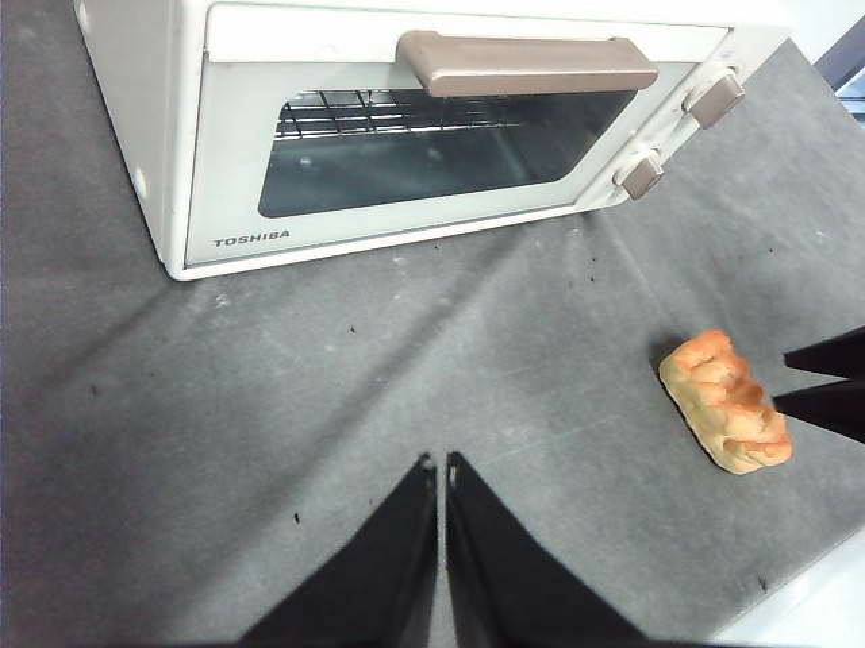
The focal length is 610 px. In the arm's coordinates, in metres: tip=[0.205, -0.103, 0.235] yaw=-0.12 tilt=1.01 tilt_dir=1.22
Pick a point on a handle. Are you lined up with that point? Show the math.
Handle: at (452, 66)
Where the gripper would land if lowered vertically: (292, 621)
Offset right in the image ≈ 0.009 m
Offset up in the image ≈ 0.163 m
Image right, in the arm's axes = (cos(yaw), sin(yaw)) = (cos(-0.12), sin(-0.12)) = (0.993, -0.120)
Image up, in the arm's axes = (-sin(yaw), cos(yaw)) = (0.120, 0.993)
Move = offset right × image right + offset up × image up = 0.009 × (0.993, -0.120) + 0.163 × (0.120, 0.993) = (0.028, 0.161) m
New position = tip + move = (0.205, -0.103) + (0.028, 0.161) = (0.233, 0.058) m
Length of the move = √(0.028² + 0.161²) = 0.163 m
Lined up (within 0.02 m)? 0.163 ≥ 0.02, so no
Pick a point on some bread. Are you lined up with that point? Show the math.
Bread: at (739, 431)
Where the gripper would land if lowered vertically: (292, 621)
Offset right in the image ≈ 0.284 m
Offset up in the image ≈ 0.130 m
Image right, in the arm's axes = (cos(yaw), sin(yaw)) = (cos(-0.12), sin(-0.12)) = (0.993, -0.120)
Image up, in the arm's axes = (-sin(yaw), cos(yaw)) = (0.120, 0.993)
Move = offset right × image right + offset up × image up = 0.284 × (0.993, -0.120) + 0.130 × (0.120, 0.993) = (0.298, 0.095) m
New position = tip + move = (0.205, -0.103) + (0.298, 0.095) = (0.503, -0.008) m
Length of the move = √(0.298² + 0.095²) = 0.313 m
Lined up (within 0.02 m)? 0.313 ≥ 0.02, so no
